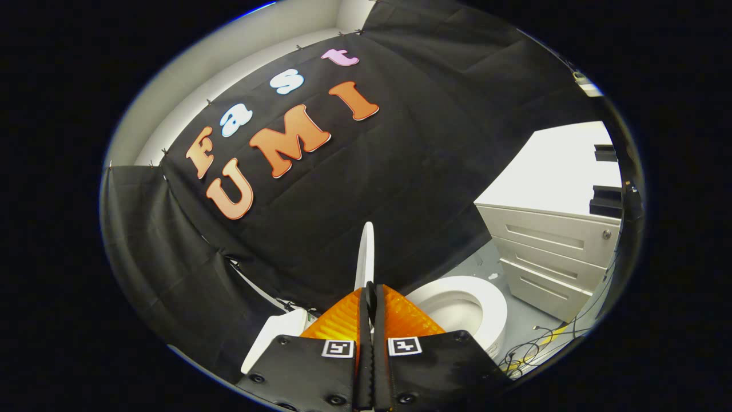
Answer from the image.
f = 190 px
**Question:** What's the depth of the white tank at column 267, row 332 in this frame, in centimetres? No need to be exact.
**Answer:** roughly 44 centimetres

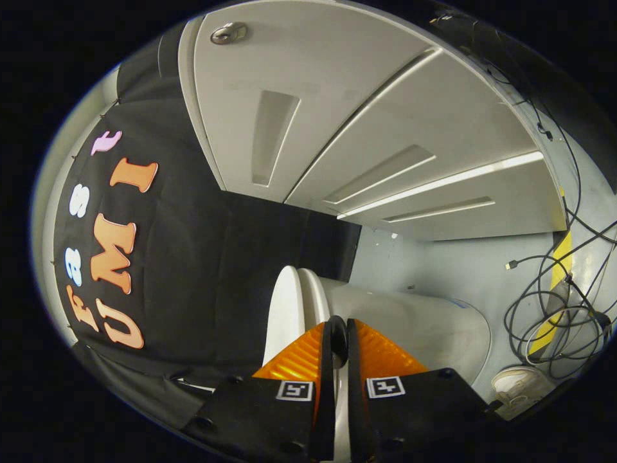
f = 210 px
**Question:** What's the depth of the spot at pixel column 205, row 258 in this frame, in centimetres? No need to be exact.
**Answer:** roughly 80 centimetres

